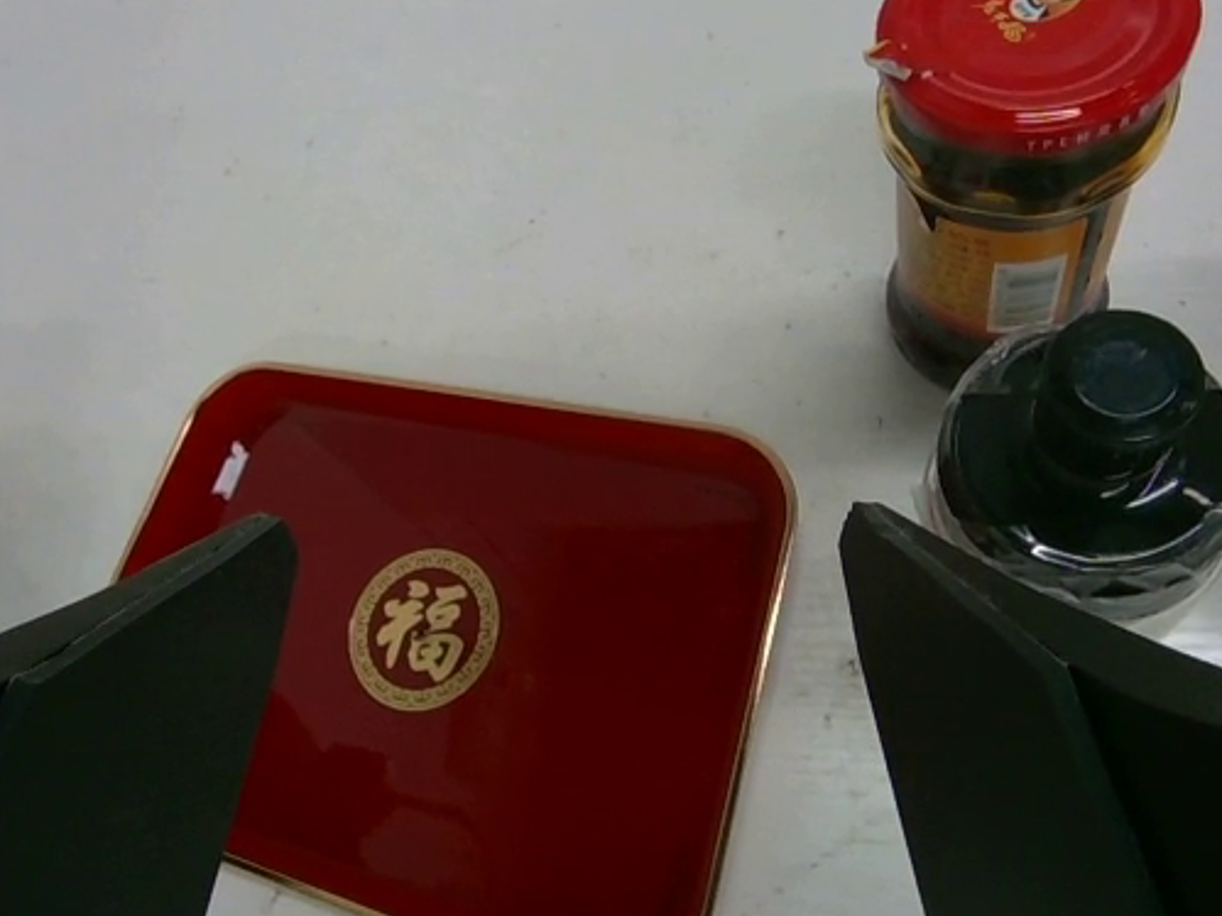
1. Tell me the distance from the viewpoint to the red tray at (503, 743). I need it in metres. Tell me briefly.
Around 0.303 metres.
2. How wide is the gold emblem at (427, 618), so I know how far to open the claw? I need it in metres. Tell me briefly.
Probably around 0.056 metres.
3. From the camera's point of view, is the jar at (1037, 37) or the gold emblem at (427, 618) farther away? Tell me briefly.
The gold emblem, I'd say.
